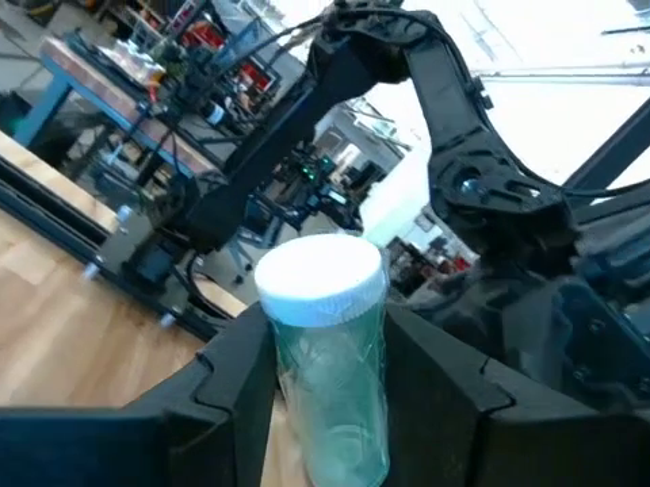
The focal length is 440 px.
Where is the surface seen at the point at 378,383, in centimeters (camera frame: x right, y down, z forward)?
(1.2, 3.2, 10.2)

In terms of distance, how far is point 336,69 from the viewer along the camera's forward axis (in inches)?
16.65

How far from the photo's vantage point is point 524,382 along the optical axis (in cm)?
6.9

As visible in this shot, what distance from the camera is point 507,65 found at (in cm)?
328.1

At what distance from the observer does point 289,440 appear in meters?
0.522

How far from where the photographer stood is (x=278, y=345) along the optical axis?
0.322 feet

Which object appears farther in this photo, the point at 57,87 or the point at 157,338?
the point at 57,87

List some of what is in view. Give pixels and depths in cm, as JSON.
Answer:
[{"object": "white cap", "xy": [321, 277], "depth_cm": 9.5}]

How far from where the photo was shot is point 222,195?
0.496 metres

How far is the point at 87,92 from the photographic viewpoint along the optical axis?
53.06 inches

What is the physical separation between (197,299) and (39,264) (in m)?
0.195

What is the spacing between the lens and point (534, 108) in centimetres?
306.9

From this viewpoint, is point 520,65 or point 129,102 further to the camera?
point 520,65

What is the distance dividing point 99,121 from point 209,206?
2.094 metres

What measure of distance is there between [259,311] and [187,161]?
4.981 ft

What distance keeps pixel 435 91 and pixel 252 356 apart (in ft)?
1.031

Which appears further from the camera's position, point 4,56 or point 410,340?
point 4,56

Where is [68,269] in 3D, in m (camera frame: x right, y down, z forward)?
(-0.287, 0.030, 0.469)
